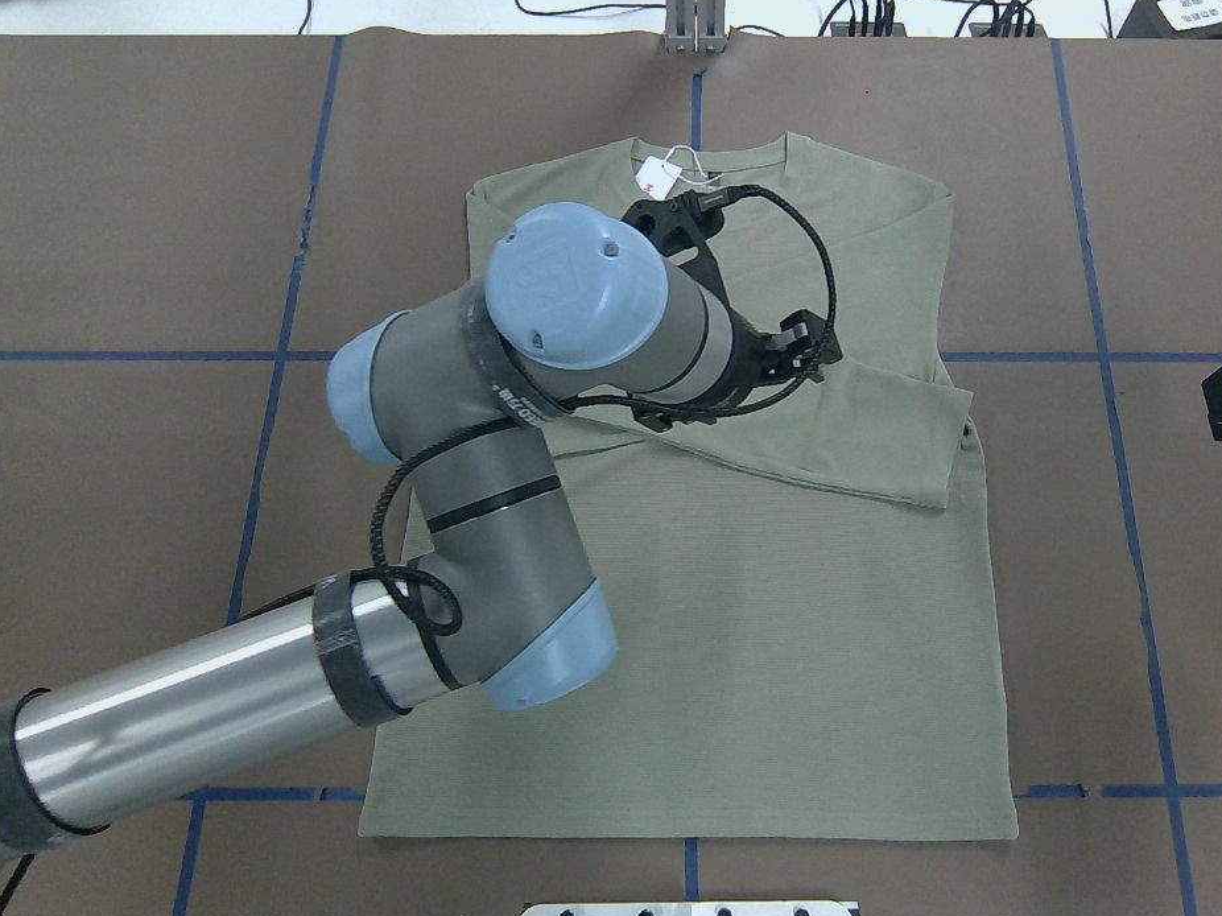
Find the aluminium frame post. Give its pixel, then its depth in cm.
(694, 23), 99.1 cm
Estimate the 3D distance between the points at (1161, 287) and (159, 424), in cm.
98.4
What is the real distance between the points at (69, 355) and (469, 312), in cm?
66.2
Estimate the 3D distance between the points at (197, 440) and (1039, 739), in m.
0.801
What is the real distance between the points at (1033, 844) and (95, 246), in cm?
104.8
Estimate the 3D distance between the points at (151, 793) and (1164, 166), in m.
1.040
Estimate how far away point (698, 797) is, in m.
0.754
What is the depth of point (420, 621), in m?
0.469
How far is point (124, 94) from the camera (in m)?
1.000
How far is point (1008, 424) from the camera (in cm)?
87.9
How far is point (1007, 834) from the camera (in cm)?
73.9
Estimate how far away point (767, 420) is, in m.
0.863
